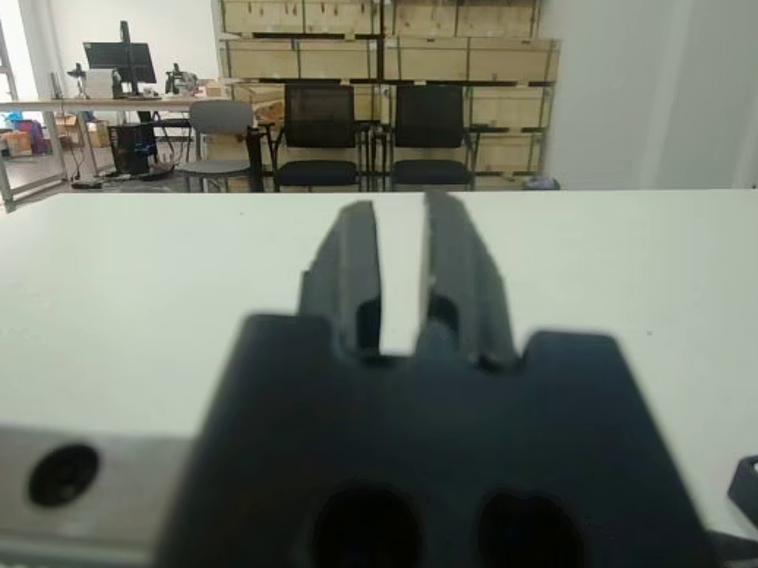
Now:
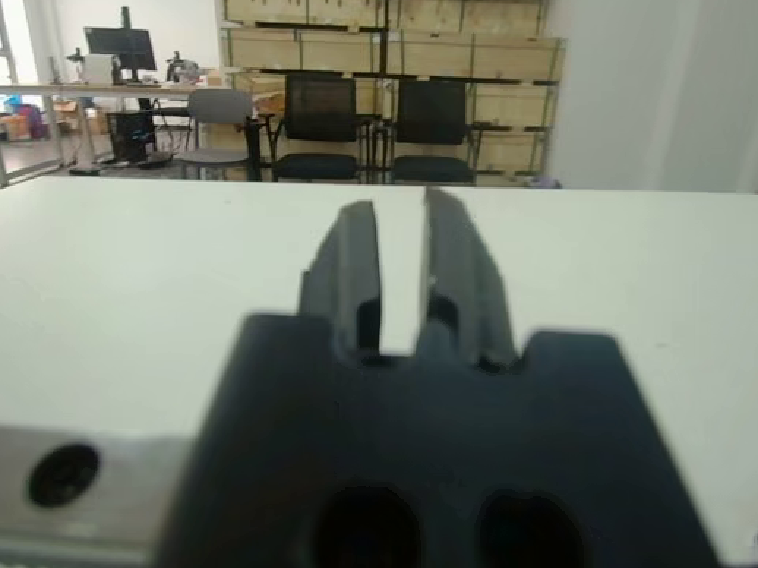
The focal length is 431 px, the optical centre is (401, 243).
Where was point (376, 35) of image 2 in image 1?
[373, 42]
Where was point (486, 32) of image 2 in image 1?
[481, 36]
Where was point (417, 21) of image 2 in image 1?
[413, 26]
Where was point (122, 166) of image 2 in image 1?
[124, 178]
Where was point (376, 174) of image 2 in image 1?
[376, 179]
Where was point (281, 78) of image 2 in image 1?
[280, 87]
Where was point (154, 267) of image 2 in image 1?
[175, 275]
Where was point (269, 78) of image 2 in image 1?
[269, 87]
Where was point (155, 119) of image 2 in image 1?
[156, 131]
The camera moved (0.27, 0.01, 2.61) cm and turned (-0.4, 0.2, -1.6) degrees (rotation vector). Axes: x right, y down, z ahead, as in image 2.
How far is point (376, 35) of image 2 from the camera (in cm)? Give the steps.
In image 1: (373, 42)
Lens distortion: small
With the camera's turn undone = (373, 42) rotated by (0.4, -0.2, 1.6) degrees = (377, 38)
Parallax in y = 38 - 35 = 3 px, too small to triangulate
Depth by eye ≈ 278.2 cm
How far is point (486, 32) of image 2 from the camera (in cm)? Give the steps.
In image 1: (481, 36)
Lens distortion: small
With the camera's turn undone = (481, 36) rotated by (0.4, -0.2, 1.6) degrees = (486, 35)
Parallax in y = 35 - 32 = 3 px, too small to triangulate
Depth by eye ≈ 284.2 cm
